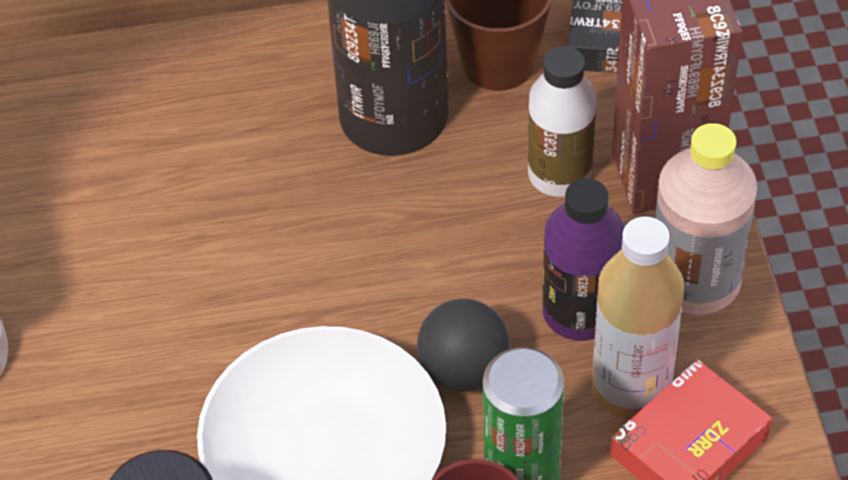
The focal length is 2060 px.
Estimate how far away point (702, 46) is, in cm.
144.2
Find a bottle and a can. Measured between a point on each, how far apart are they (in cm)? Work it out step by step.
Bottle: pixel (637, 320), depth ≈ 137.8 cm
Can: pixel (524, 413), depth ≈ 133.4 cm
Gap across the image ≈ 9.7 cm
Depth gap = 137.8 - 133.4 = 4.4 cm
Straight-line distance = sqrt(gap across the image^2 + depth gap^2) = sqrt(9.7^2 + 4.4^2) = 10.7 cm
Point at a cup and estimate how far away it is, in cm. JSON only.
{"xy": [498, 48], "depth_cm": 160.9}
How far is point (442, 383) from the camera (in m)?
1.471
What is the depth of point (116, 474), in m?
1.341
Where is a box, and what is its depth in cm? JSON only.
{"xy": [691, 430], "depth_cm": 144.1}
